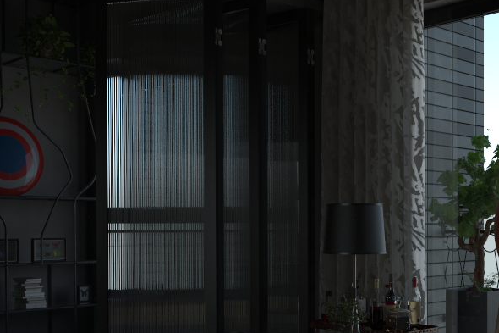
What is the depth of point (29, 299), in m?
6.707
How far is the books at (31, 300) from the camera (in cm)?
671.8
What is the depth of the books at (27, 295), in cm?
671.2
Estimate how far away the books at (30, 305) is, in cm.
671.6
